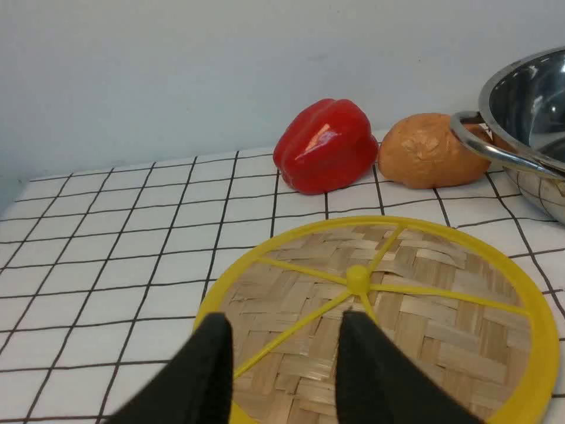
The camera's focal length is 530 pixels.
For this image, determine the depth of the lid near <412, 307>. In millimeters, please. 302 mm.
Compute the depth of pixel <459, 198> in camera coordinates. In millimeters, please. 436 mm.
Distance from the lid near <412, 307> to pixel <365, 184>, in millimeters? 189 mm.
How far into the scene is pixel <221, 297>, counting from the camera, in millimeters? 355 mm.
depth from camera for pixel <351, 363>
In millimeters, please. 99 mm.
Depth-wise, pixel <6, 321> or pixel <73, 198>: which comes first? Pixel <6, 321>.
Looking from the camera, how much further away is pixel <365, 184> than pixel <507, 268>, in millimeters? 133 mm.
